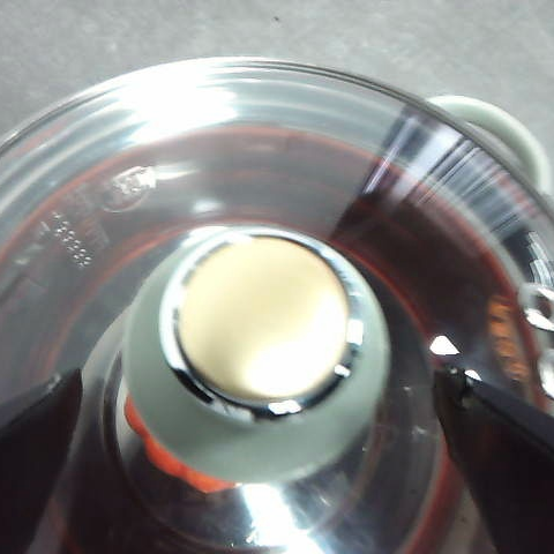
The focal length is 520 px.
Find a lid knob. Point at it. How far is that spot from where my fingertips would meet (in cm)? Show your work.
Where the fingertips would meet: pixel (259, 383), depth ≈ 13.3 cm
Lid knob: pixel (263, 345), depth ≈ 11.9 cm
Forward = object depth - fingertip depth = 11.9 - 13.3 = -1.4 cm
Right of the fingertips ≈ 0.1 cm
Down from the fingertips ≈ -1.1 cm
Straight-line distance = sqrt(forward^2 + right^2 + down^2) = sqrt((-1.4)^2 + 0.1^2 + (-1.1)^2) = 1.8 cm
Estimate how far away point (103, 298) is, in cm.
22.9
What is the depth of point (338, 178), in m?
0.225
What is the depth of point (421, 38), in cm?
40.1
